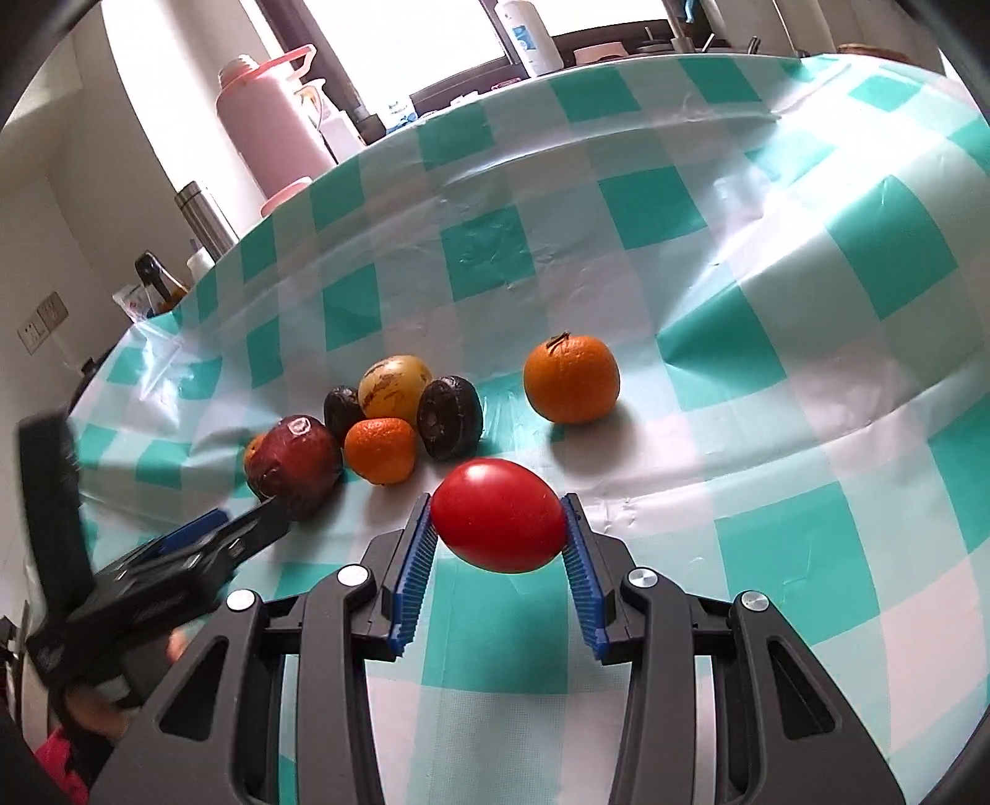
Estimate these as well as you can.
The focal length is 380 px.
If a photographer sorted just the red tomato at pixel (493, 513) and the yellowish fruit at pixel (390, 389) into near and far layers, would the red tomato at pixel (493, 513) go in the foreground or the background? The foreground
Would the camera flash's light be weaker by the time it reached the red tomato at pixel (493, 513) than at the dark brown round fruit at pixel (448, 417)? No
